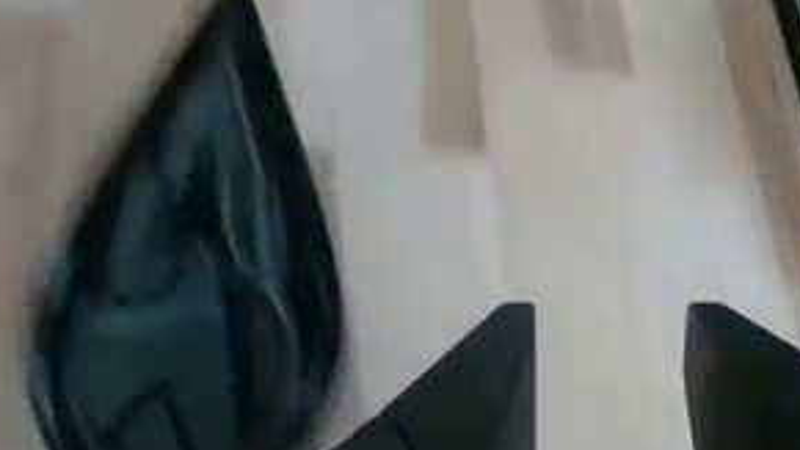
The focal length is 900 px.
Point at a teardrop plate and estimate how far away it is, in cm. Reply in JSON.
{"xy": [186, 280], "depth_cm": 15.8}
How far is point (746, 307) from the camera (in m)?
0.21
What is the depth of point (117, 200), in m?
0.16
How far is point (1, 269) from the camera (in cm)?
15.4
